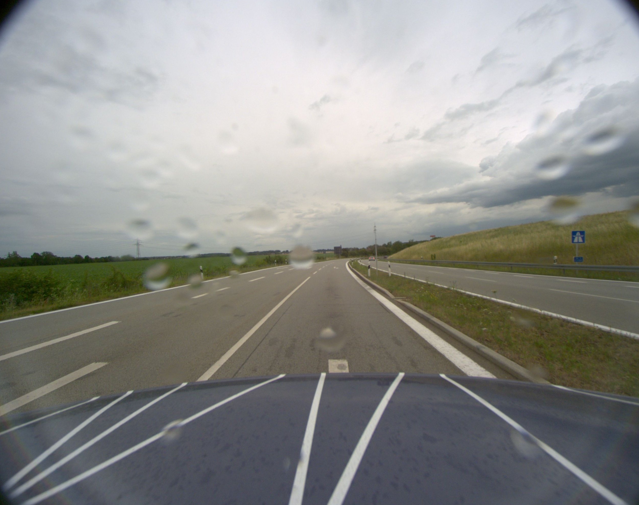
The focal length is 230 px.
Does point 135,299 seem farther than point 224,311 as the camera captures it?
Yes

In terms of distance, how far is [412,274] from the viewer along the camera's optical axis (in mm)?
18587

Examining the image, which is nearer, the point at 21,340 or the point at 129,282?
the point at 21,340

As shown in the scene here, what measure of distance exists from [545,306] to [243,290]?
1150cm

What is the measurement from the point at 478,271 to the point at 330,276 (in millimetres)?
13519

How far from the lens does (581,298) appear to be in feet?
25.7

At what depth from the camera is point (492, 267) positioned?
78.3 feet

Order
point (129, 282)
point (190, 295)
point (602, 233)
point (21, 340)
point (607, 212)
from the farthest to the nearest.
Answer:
point (607, 212) > point (602, 233) > point (129, 282) > point (190, 295) > point (21, 340)

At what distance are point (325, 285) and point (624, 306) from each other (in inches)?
408

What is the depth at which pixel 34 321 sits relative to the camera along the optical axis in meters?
7.18

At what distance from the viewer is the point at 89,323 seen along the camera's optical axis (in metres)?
6.28

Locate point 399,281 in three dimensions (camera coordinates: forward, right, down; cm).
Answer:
(1332, 463, 169)

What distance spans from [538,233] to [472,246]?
8.65 m

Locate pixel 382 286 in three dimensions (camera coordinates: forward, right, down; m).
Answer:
(11.49, 3.17, 1.71)

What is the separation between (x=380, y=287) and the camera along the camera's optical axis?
1101 cm

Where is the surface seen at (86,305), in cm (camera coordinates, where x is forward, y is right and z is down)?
(910, -903, 206)

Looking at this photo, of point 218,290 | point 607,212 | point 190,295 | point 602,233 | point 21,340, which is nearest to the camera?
point 21,340

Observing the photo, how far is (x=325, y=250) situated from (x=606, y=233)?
197ft

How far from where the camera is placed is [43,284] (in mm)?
10438

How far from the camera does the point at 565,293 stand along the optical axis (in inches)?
349

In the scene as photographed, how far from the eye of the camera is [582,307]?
6480mm

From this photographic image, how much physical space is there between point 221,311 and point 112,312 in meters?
3.71
